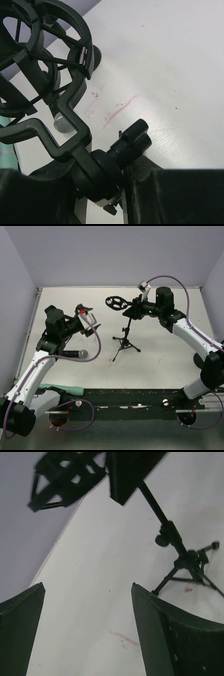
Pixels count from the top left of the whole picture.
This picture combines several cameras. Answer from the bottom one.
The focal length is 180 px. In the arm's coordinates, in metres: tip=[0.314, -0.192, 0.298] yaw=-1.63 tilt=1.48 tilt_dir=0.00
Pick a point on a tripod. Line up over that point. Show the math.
Tripod: at (190, 564)
Spot straight below the gripper: (170, 645)
Offset right in the image: about 0.078 m
Offset up in the image: about 0.104 m
Image right, in the arm's axes = (cos(yaw), sin(yaw)) = (cos(-1.63), sin(-1.63)) = (-0.059, -0.998)
Image up, in the arm's axes = (-sin(yaw), cos(yaw)) = (0.998, -0.059)
Move = offset right * image right + offset up * image up = 0.078 * (-0.059, -0.998) + 0.104 * (0.998, -0.059) = (0.099, -0.084) m
Target = tip + move = (0.314, -0.192) + (0.099, -0.084) = (0.413, -0.276) m
Distance to move = sqrt(0.099^2 + (-0.084)^2) = 0.130 m
Lined up already (within 0.02 m)? 0.130 >= 0.02, so no
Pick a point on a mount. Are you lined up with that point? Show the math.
Mount: at (67, 478)
Spot straight below the gripper: (170, 645)
Offset right in the image: about 0.014 m, after correcting for the viewing angle (in raw pixels, the point is left of the landing spot)
Offset up in the image: about 0.074 m
Image right, in the arm's axes = (cos(yaw), sin(yaw)) = (cos(-1.63), sin(-1.63)) = (-0.059, -0.998)
Image up, in the arm's axes = (-sin(yaw), cos(yaw)) = (0.998, -0.059)
Move = offset right * image right + offset up * image up = 0.014 * (-0.059, -0.998) + 0.074 * (0.998, -0.059) = (0.073, -0.018) m
Target = tip + move = (0.314, -0.192) + (0.073, -0.018) = (0.387, -0.210) m
Distance to move = sqrt(0.073^2 + (-0.018)^2) = 0.075 m
Lined up (within 0.02 m)? 0.075 >= 0.02, so no
